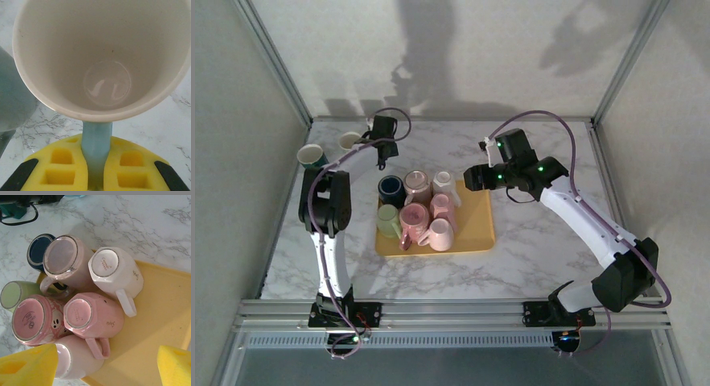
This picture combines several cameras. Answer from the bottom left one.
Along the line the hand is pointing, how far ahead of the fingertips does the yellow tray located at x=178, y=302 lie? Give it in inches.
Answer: 7.4in
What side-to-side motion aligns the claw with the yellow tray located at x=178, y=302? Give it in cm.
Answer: 13.1cm right
